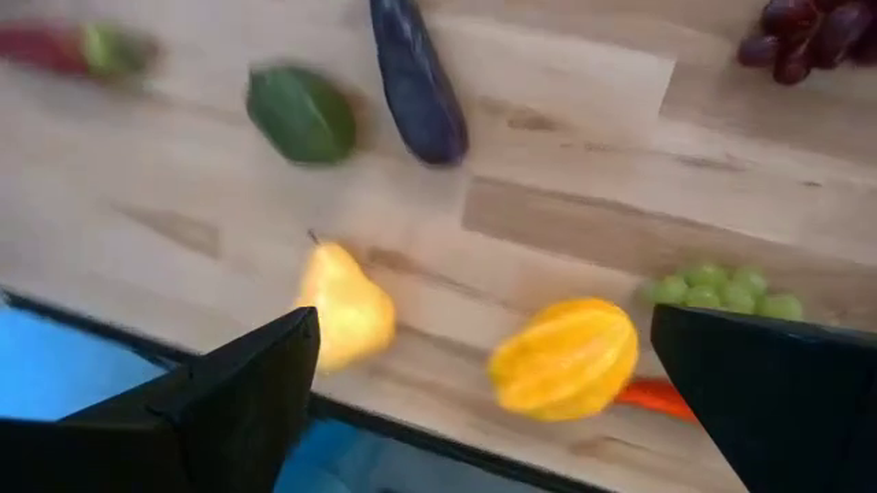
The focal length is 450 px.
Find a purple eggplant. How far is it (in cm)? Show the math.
Position in the image: (418, 89)
Endpoints: (385, 93), (443, 70)
Size in pixels = √((443 - 385)² + (93 - 70)²) = 62 px
True size ≈ 3.7 cm
Depth = focal length · true size / size in pixels = 450 · 3.7 / 62 = 26.9 cm
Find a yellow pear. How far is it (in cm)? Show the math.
Position in the image: (354, 306)
Endpoints: (323, 242), (362, 356)
Size in pixels = √((362 - 323)² + (356 - 242)²) = 120 px
True size ≈ 8.6 cm
Depth = focal length · true size / size in pixels = 450 · 8.6 / 120 = 32.2 cm
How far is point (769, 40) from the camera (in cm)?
22.9
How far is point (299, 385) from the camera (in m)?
0.093
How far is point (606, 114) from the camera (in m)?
0.272
